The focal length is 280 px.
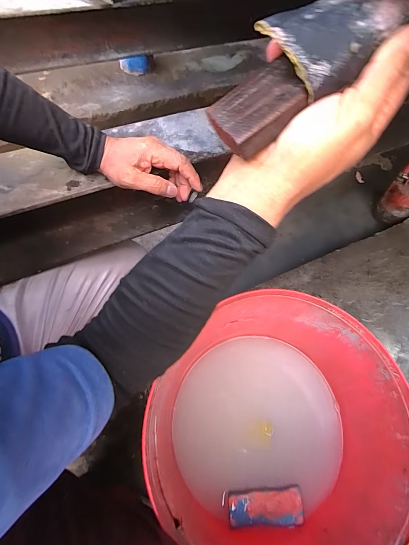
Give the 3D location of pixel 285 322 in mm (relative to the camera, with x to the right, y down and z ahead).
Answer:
(136, 80, 453)

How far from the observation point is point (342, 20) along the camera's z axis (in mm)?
151

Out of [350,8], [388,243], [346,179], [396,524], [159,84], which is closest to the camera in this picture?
[350,8]

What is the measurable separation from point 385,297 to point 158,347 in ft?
2.528

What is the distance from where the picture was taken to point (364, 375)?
386mm

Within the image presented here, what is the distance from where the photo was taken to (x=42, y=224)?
0.506m

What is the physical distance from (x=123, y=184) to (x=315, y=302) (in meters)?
0.299

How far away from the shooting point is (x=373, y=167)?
3.901ft

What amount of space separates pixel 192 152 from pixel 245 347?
0.440m

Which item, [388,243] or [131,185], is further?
[388,243]

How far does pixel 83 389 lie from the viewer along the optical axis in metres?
0.213

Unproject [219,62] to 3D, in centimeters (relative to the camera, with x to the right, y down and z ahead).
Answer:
(9.4, -116.1, 153.1)

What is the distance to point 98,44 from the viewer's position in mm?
864

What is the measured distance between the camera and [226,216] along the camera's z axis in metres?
0.198

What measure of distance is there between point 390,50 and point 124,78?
1.547 metres

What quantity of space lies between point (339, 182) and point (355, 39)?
3.656 ft

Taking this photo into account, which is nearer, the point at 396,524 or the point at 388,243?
the point at 396,524

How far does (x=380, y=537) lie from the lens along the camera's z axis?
28.1cm

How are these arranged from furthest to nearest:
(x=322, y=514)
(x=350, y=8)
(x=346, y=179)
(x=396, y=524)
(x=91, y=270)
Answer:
1. (x=346, y=179)
2. (x=91, y=270)
3. (x=322, y=514)
4. (x=396, y=524)
5. (x=350, y=8)

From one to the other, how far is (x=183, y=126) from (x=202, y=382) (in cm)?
48.2

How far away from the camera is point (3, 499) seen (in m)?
0.162

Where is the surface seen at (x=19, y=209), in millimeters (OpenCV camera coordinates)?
(-234, -81, 383)

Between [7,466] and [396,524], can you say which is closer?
[7,466]
